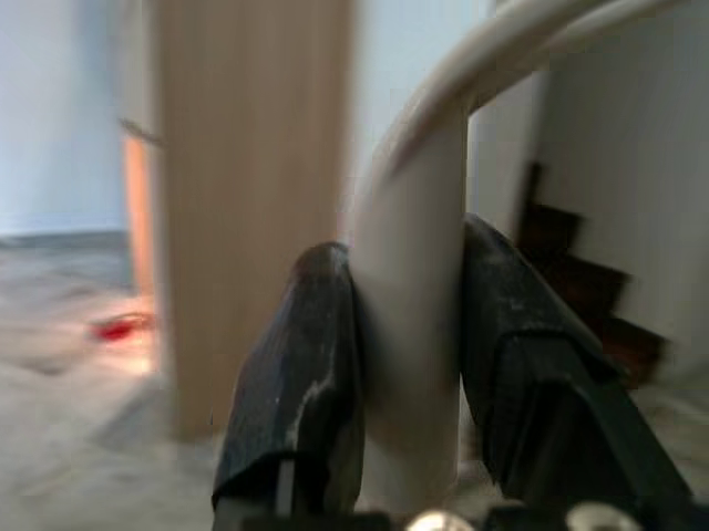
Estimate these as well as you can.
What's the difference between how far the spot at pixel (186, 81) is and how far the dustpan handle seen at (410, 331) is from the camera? 79.9 cm
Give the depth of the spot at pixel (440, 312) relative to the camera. 7.3 cm
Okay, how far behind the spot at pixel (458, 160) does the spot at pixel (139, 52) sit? 96.0 cm
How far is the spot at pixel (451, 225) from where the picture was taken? 7.1 cm
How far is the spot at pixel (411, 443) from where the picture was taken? 8.3 cm
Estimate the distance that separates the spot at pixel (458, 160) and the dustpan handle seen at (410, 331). 2.8 cm
